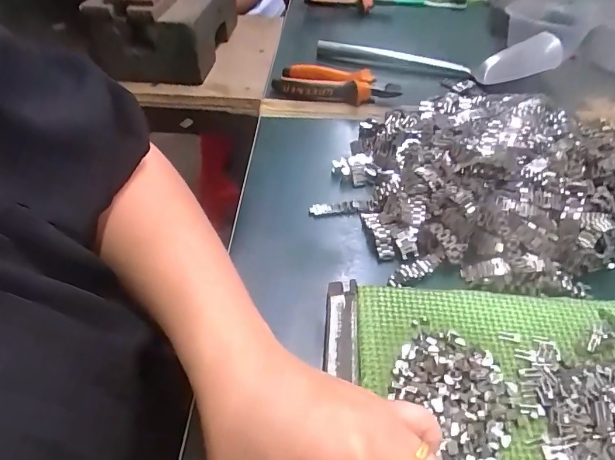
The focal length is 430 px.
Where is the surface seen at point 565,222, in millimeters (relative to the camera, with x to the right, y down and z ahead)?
(201, -6, 337)

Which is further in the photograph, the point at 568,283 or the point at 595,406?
the point at 568,283

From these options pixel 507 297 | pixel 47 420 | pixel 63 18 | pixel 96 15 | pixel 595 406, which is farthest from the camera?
pixel 63 18

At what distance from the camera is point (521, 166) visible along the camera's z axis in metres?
0.357

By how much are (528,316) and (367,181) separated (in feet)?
0.583

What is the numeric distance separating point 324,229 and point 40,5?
0.536 meters

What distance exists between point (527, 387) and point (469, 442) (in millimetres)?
54

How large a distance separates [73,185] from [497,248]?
28.5cm

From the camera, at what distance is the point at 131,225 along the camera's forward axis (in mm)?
261

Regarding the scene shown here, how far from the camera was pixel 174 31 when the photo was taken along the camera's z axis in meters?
0.538

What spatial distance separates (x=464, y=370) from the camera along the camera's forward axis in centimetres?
25.1

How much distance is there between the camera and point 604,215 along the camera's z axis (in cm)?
36.0

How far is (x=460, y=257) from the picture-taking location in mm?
327

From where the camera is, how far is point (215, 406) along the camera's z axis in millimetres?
190

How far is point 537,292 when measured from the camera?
0.308 meters

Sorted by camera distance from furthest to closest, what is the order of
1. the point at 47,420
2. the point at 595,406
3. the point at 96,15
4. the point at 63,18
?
the point at 63,18, the point at 96,15, the point at 595,406, the point at 47,420

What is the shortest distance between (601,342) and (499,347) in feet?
0.215

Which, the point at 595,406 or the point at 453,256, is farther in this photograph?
the point at 453,256

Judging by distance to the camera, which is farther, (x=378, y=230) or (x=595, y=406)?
(x=378, y=230)

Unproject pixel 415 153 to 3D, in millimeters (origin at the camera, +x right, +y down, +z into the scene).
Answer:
(96, -68, 380)

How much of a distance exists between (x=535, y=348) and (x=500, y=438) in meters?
0.068

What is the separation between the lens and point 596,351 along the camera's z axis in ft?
0.885

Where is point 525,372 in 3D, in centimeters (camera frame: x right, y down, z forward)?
(13.1, 8.6, 26.0)
